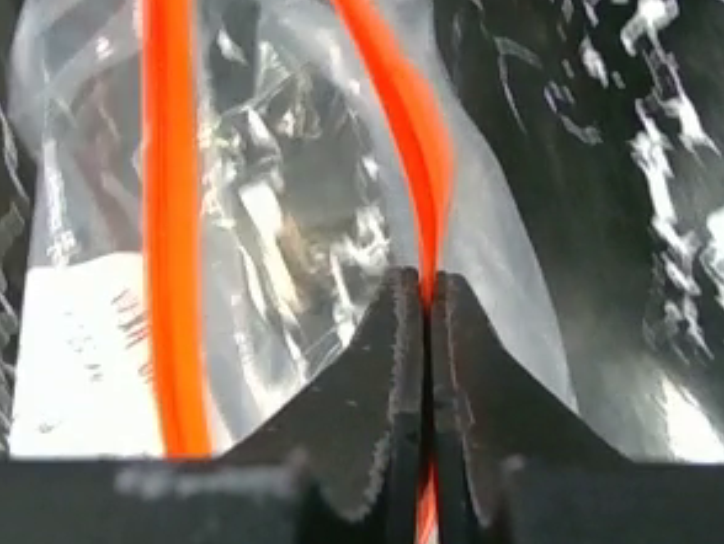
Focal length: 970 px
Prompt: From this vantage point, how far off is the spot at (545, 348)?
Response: Around 35.0 cm.

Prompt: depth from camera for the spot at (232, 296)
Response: Around 37.8 cm.

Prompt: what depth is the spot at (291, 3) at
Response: Around 34.6 cm.

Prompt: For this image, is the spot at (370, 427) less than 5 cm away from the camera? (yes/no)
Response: No.

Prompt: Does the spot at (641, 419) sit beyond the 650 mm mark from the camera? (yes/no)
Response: No.

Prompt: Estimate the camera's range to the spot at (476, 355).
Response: Around 10.8 cm.

